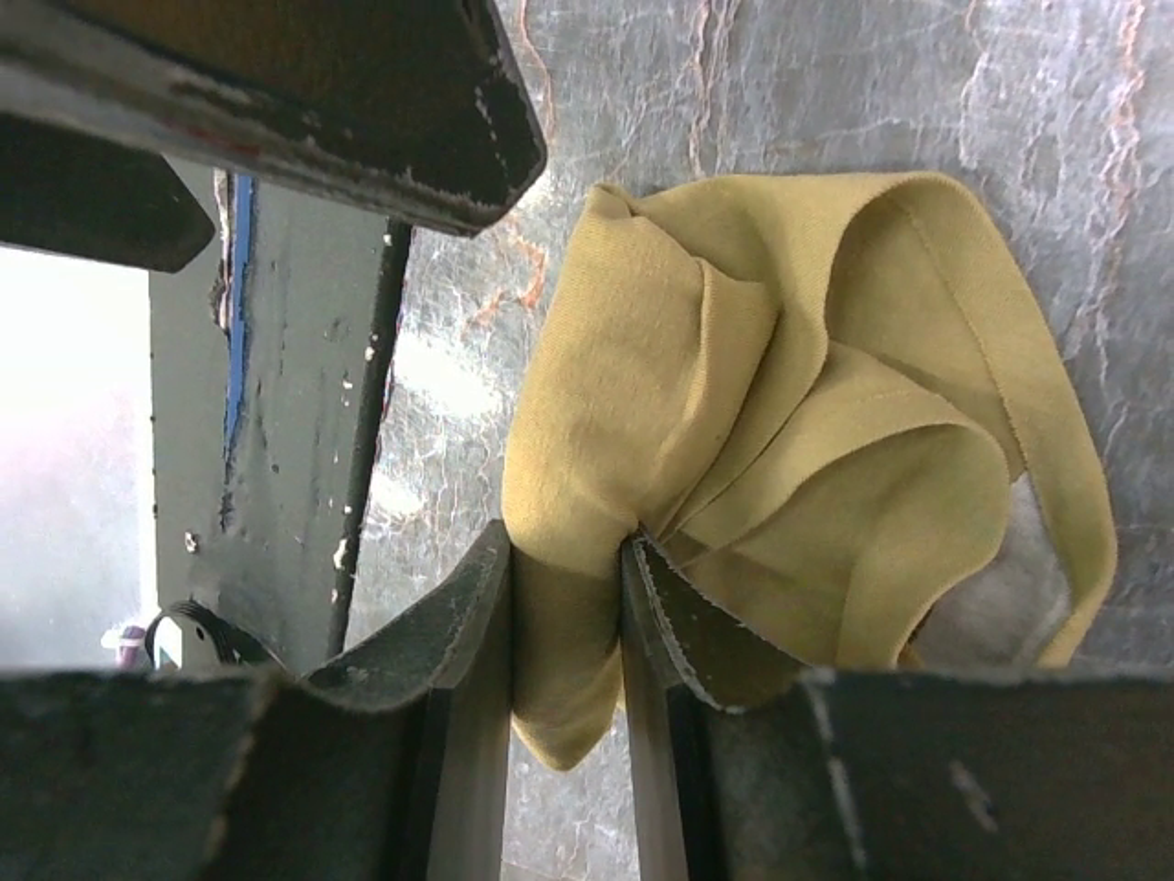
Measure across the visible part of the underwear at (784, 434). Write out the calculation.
Physical span ≈ 9.2 cm
Endpoints: (500, 495), (1066, 375)
Span in the image = √((1066 − 500)² + (495 − 375)²) = 579 px
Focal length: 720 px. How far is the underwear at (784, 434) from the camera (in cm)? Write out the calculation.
Distance = focal length × physical span ÷ span in the image = 720 × 9.2 ÷ 579 = 11.4 cm
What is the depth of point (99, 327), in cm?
28.7
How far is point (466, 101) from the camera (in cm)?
6.1
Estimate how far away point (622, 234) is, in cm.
11.9
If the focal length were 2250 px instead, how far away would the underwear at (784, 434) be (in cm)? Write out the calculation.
Distance = focal length × physical span ÷ span in the image = 2250 × 9.2 ÷ 579 = 35.8 cm
